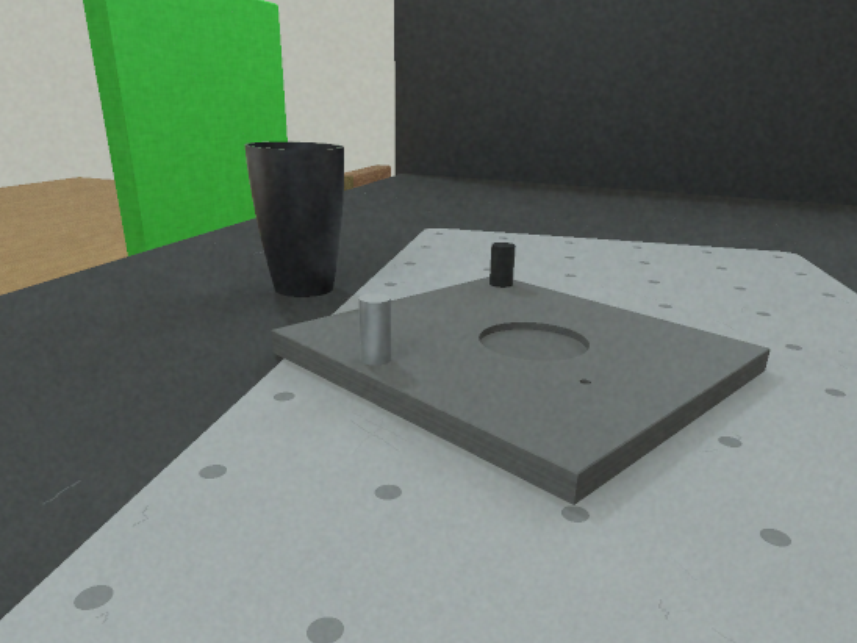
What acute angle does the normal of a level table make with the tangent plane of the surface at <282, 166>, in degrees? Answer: 2°.
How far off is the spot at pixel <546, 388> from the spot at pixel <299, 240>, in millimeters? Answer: 197mm.
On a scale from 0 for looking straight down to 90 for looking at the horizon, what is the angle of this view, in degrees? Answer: 71°.
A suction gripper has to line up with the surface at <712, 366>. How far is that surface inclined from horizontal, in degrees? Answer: 0°.
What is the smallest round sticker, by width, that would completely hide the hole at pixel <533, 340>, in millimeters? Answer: 52mm.
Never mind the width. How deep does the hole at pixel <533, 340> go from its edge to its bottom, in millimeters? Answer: 4mm.
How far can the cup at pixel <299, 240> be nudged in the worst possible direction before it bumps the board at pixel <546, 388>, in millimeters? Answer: 65mm.
